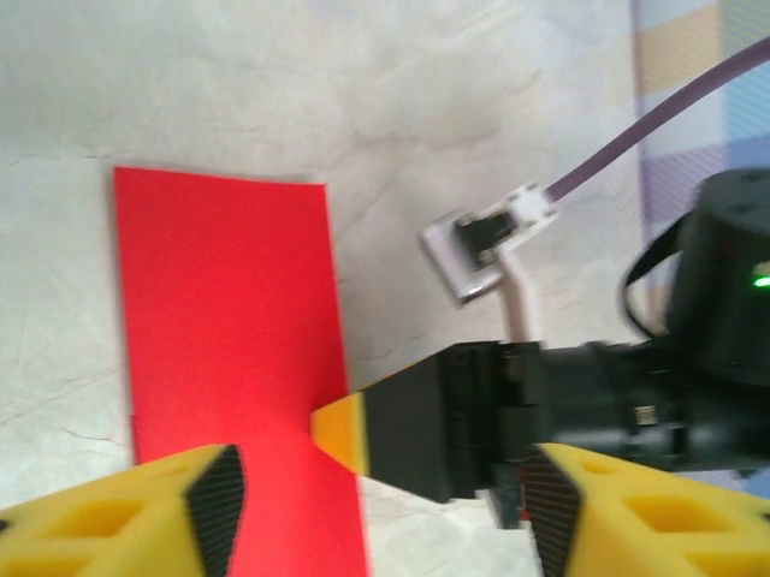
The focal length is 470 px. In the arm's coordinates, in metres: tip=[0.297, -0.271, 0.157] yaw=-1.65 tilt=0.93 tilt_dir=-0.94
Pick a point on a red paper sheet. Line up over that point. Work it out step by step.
Red paper sheet: at (231, 299)
Where the gripper would land: (141, 403)
Offset right in the picture ~ 0.037 m
Offset up in the picture ~ 0.043 m
Picture right, in the arm's axes = (cos(yaw), sin(yaw)) = (cos(-1.65), sin(-1.65)) = (-0.079, -0.997)
Picture up, in the arm's axes = (-sin(yaw), cos(yaw)) = (0.997, -0.079)
Move = offset right * picture right + offset up * picture up = 0.037 * (-0.079, -0.997) + 0.043 * (0.997, -0.079) = (0.040, -0.040) m
New position = tip + move = (0.297, -0.271) + (0.040, -0.040) = (0.337, -0.311) m
Length of the move = sqrt(0.040**2 + (-0.040)**2) = 0.057 m
Lined up to begin with (within 0.02 m)? 0.057 >= 0.02, so no
